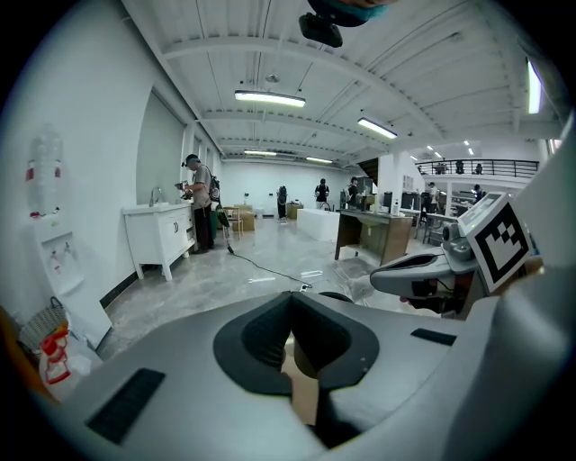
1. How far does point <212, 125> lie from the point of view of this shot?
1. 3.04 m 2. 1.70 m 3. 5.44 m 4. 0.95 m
1. 3.04 m
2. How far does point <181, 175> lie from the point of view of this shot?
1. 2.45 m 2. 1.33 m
1. 2.45 m
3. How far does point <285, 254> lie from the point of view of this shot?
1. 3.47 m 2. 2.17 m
2. 2.17 m
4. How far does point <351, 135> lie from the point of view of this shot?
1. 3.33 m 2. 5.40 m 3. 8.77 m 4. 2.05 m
1. 3.33 m
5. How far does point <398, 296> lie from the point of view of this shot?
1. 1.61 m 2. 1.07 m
2. 1.07 m
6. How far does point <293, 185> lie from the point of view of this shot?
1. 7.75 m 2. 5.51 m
2. 5.51 m
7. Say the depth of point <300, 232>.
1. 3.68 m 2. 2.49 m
1. 3.68 m
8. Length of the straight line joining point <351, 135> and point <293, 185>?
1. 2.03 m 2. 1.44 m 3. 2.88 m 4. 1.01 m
3. 2.88 m
